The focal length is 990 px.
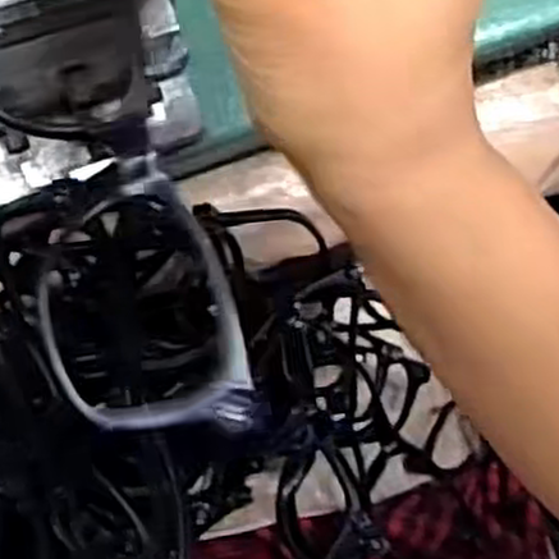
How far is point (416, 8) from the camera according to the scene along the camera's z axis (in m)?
0.215

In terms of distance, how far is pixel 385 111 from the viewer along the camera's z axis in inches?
8.82

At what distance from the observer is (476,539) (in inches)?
20.07

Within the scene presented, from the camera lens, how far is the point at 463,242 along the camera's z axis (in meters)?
0.257

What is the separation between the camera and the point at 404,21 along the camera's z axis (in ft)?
0.704

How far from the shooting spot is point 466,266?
0.261 meters

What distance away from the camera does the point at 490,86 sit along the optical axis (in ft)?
1.492

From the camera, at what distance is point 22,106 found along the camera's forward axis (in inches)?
12.83

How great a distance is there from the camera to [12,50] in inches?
11.44
